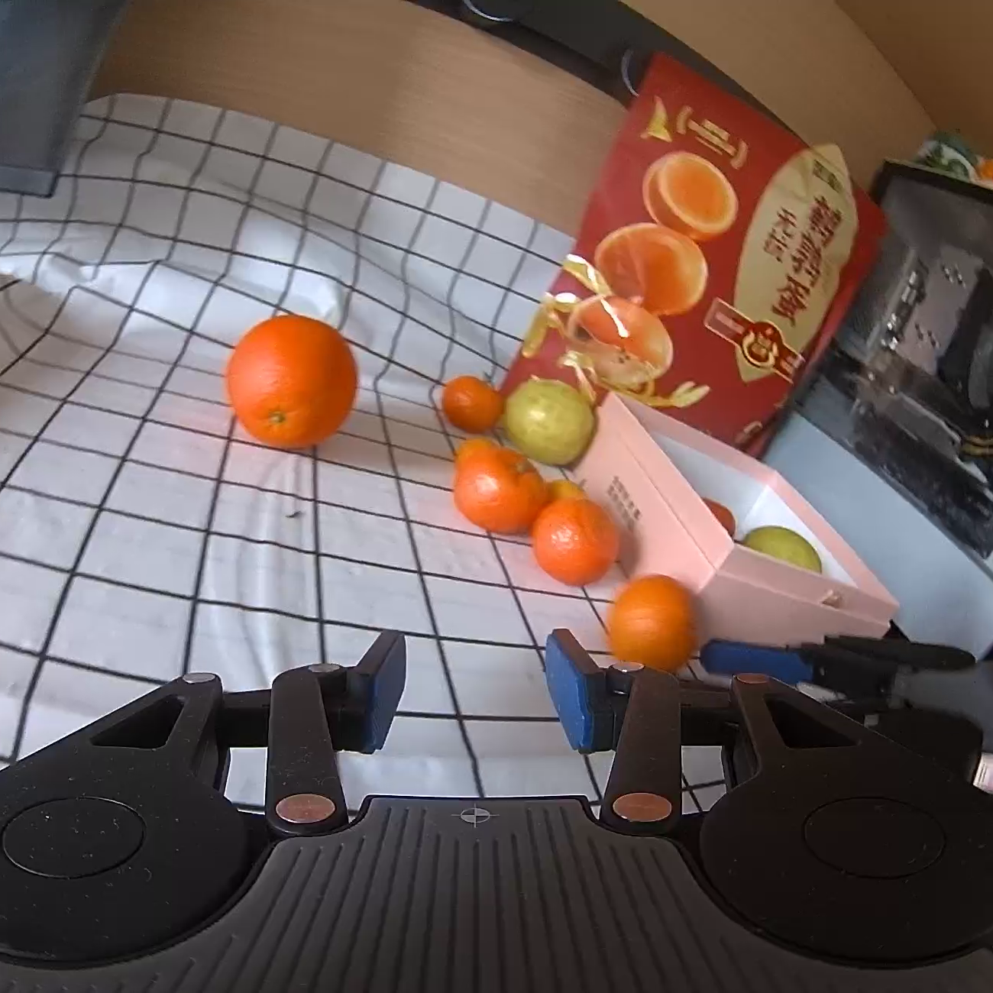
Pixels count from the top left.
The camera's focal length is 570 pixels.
Determine whether the large orange located at 575,539 is narrower than 3.2 cm.
No.
Which is further off, the large orange located at 575,539 or the yellow-green fruit located at 778,542?
yellow-green fruit
